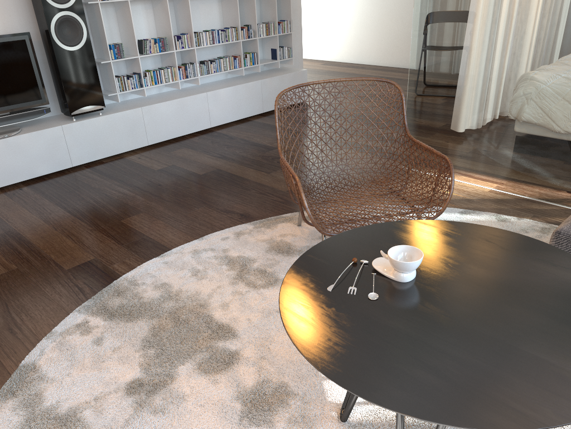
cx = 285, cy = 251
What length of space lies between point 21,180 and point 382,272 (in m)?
3.00

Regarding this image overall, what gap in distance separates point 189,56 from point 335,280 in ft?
11.8

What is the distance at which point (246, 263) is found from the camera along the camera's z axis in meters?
2.33

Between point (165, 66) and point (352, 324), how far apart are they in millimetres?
3751

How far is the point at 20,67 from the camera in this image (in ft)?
10.9

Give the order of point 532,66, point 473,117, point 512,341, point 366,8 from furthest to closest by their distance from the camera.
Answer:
point 366,8 > point 473,117 > point 532,66 > point 512,341

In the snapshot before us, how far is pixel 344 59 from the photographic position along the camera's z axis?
731 cm

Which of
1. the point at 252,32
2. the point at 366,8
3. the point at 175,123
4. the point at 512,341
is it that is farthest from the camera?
the point at 366,8

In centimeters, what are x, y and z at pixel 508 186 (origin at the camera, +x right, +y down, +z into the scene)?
(131, -38, 289)

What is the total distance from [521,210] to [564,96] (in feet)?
1.99

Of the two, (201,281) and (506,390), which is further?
(201,281)

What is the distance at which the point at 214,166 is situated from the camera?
3.57 meters

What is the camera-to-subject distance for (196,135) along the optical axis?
14.1 feet

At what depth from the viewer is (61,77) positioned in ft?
11.2

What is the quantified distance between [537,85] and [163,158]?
2.55m

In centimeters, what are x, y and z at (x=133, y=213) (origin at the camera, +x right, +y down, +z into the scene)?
(-89, -22, 290)

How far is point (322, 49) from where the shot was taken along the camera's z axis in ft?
24.7

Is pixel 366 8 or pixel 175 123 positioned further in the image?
pixel 366 8

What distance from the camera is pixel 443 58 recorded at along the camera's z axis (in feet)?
9.44

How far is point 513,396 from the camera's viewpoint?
0.93 meters

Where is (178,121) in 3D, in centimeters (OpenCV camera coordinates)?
(-90, -109, 415)

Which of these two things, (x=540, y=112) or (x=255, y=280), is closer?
(x=255, y=280)

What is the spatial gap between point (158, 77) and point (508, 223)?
9.69ft
